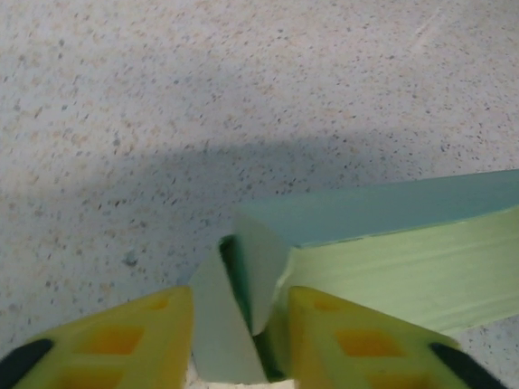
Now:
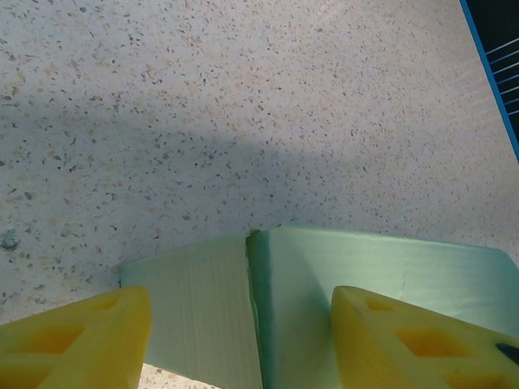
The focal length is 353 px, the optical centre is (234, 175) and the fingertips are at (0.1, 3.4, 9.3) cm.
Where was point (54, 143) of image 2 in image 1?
[160, 183]
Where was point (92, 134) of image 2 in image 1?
[188, 174]
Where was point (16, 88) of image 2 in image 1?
[132, 146]
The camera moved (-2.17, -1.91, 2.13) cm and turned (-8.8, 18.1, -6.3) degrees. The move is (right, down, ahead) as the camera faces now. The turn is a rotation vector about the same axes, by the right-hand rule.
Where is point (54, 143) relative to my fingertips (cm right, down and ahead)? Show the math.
Match in image 1: (160, 183)
Lens distortion: small
Corrected for the turn = (160, 183) rotated by (8.8, -18.1, 6.3) degrees = (32, 109)
Parallax in y = 109 − 143 = -34 px
Pixels from centre = 109 − 175 = -66 px
Depth = (focal length × move down − pixels from centre × move ahead) / parallax = (353 × (-1.91) − (-66) × 2.13) / (-34) = (-674.23 − (-140.58)) / (-34) = -533.65 / (-34) = 15.7 cm
Right of the camera = (x − centre x) × depth / focal length = (54 − 234) × 15.7 / 353 = -8.0 cm
Down from the camera = (y − centre y) × depth / focal length = (143 − 175) × 15.7 / 353 = -1.4 cm
From the fingertips = (right, down, depth) − fingertips = (-8.0, -1.4, 15.7) − (0.1, 3.4, 9.3) = (-8.1, -4.8, 6.4) cm
If I closed now, would that point be between the fingertips? no
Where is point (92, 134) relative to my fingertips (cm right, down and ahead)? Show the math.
Match in image 1: (188, 174)
Lens distortion: small
Corrected for the turn = (188, 174) rotated by (8.8, -18.1, 6.3) degrees = (68, 104)
Parallax in y = 104 − 134 = -30 px
Pixels from centre = 104 − 175 = -71 px
Depth = (focal length × move down − pixels from centre × move ahead) / parallax = (353 × (-1.91) − (-71) × 2.13) / (-30) = (-674.23 − (-151.23)) / (-30) = -523 / (-30) = 17.4 cm
Right of the camera = (x − centre x) × depth / focal length = (92 − 234) × 17.4 / 353 = -7.0 cm
Down from the camera = (y − centre y) × depth / focal length = (134 − 175) × 17.4 / 353 = -2.0 cm
From the fingertips = (right, down, depth) − fingertips = (-7.0, -2.0, 17.4) − (0.1, 3.4, 9.3) = (-7.1, -5.4, 8.1) cm
If I closed now, would that point be between the fingertips? no
